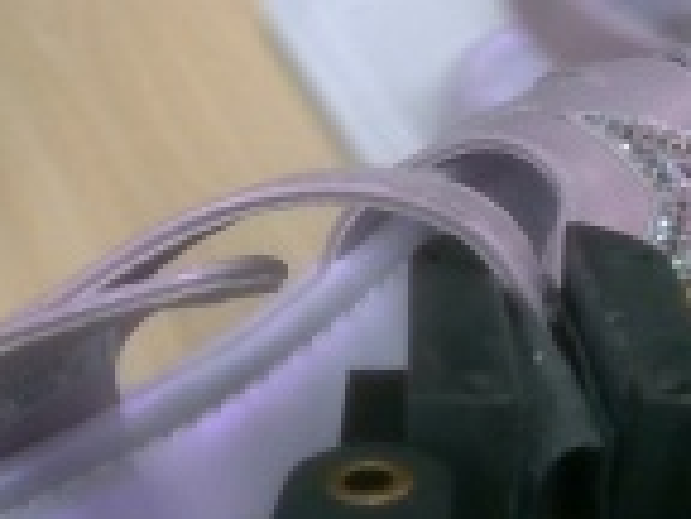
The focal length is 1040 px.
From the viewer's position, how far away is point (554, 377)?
3.62 inches

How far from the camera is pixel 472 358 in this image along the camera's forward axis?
3.30 inches

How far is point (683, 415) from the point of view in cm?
7.6

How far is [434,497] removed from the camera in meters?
0.069

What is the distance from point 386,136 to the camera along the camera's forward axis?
0.826ft

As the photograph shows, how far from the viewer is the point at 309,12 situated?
0.915 ft

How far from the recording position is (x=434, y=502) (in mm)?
69

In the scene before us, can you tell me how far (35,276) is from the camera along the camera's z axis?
17.64 inches

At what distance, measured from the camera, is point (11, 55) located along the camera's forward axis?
515 millimetres
